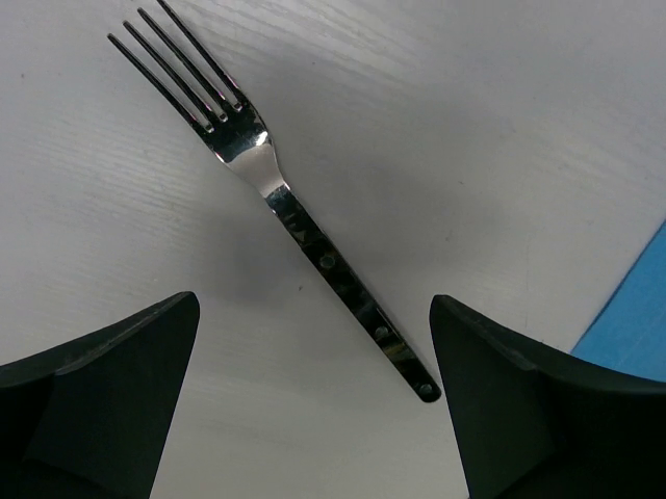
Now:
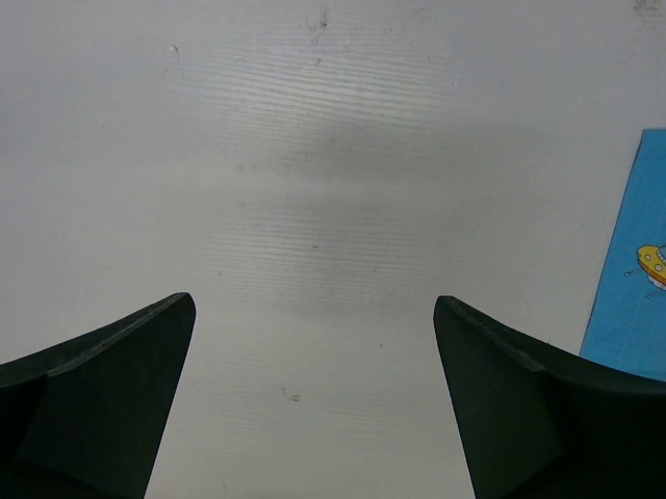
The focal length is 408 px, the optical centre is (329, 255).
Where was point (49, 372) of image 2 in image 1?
on the gripper
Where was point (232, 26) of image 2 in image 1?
out of view
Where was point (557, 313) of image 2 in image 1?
[562, 300]
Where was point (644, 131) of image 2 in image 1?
out of view
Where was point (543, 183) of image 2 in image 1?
[628, 90]
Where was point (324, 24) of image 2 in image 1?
out of view
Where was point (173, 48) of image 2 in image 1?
out of view
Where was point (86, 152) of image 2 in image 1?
out of view
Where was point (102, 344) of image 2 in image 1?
on the gripper
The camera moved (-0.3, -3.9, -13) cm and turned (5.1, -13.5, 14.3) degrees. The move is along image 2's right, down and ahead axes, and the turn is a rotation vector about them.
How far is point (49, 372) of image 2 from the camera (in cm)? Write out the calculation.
In image 1: it moves with the camera, so can't triangulate
Depth ~ 7.6 cm
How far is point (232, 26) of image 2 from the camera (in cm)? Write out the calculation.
In image 1: out of view, so can't triangulate
Depth ~ 25.1 cm
